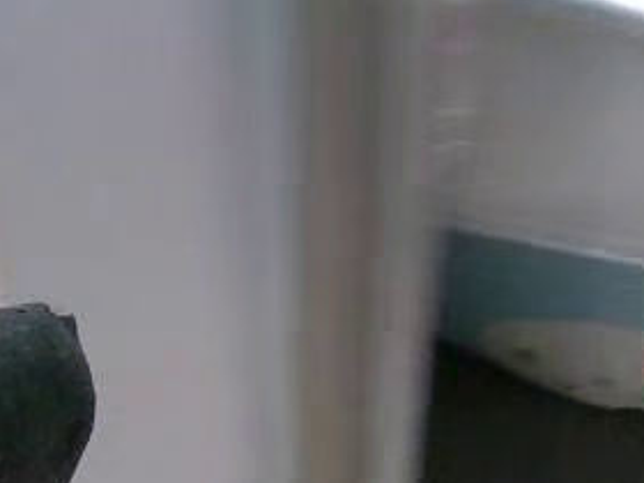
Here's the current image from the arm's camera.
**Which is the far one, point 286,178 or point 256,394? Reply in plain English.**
From the camera's viewpoint, the farther of point 286,178 and point 256,394 is point 256,394.

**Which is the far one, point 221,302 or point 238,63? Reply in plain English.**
From the camera's viewpoint, the farther of point 221,302 and point 238,63 is point 221,302.

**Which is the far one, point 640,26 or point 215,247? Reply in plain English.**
From the camera's viewpoint, the farther of point 640,26 and point 215,247 is point 640,26.

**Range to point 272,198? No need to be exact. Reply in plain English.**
Along the camera's viewing axis, point 272,198 is 0.25 metres out.

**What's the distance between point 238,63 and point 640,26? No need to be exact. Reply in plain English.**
The straight-line distance between point 238,63 and point 640,26 is 0.15 metres.

